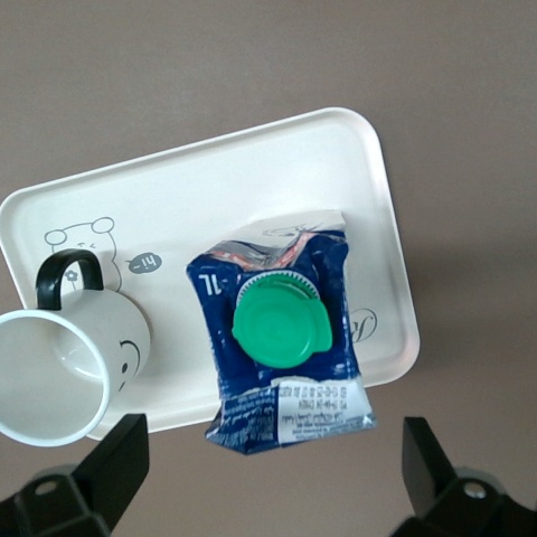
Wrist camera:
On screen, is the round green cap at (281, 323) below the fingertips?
No.
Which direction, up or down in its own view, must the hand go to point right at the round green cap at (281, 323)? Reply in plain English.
Direction: up.
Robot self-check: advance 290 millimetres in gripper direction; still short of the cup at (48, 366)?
no
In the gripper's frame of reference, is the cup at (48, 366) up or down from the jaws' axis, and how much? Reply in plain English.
Move the gripper 39 millimetres down.
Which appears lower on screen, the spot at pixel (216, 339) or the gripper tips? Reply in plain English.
The gripper tips are lower in the photo.
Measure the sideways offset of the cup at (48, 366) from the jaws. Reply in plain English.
Looks like 198 millimetres to the left.
